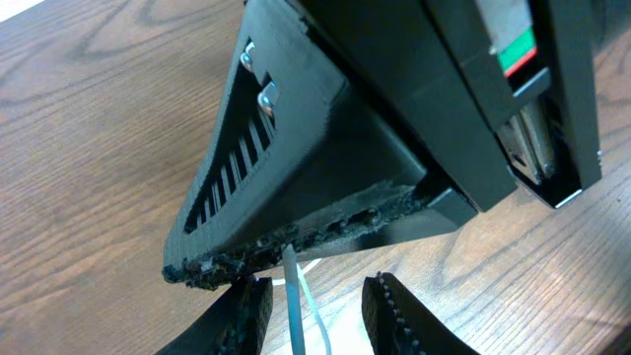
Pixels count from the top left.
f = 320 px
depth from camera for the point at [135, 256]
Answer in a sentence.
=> The point at [135, 256] has a depth from the camera of 33.2cm.
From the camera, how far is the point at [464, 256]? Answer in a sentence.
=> Seen from the camera, the point at [464, 256] lies at a depth of 34.0cm.
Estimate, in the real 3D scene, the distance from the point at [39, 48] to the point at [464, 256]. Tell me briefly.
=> Straight-line distance, the point at [39, 48] to the point at [464, 256]: 56.1cm.
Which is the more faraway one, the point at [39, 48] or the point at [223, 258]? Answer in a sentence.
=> Ranking the point at [39, 48] and the point at [223, 258] by depth, the farther comes out as the point at [39, 48].
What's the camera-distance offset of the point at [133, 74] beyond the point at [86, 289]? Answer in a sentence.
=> Compared with the point at [86, 289], the point at [133, 74] is farther from the lens by 6.6cm.
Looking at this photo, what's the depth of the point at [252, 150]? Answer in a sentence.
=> The point at [252, 150] has a depth from the camera of 8.6cm.
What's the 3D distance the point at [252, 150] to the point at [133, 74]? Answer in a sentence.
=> The actual distance between the point at [252, 150] and the point at [133, 74] is close to 38.5cm.
